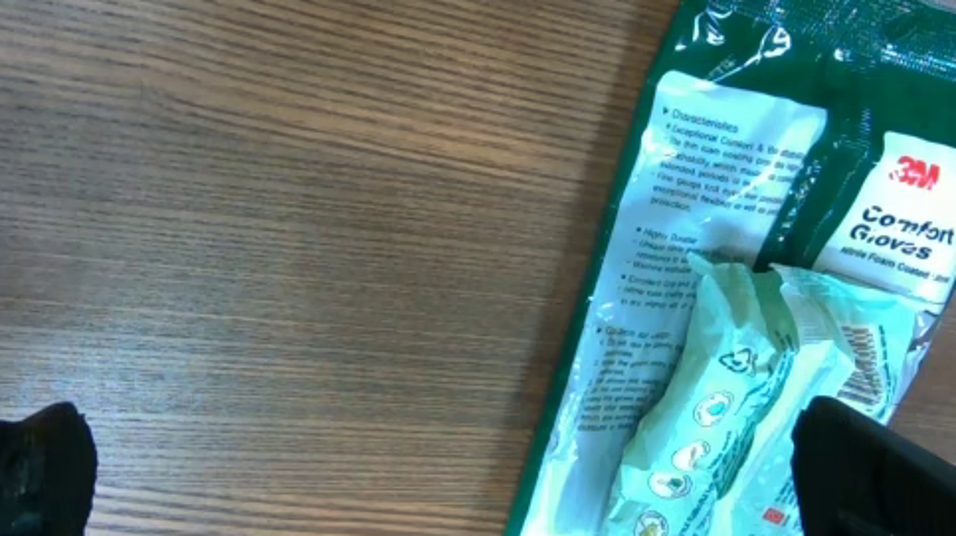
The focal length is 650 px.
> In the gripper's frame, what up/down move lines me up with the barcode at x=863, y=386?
Move 5 centimetres down.
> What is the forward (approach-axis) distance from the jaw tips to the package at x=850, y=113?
Approximately 11 centimetres.
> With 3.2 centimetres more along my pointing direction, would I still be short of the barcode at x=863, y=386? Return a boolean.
true
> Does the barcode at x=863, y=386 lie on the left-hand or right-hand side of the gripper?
The barcode at x=863, y=386? right.
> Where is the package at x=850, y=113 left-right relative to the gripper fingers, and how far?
11 centimetres to the right, roughly.
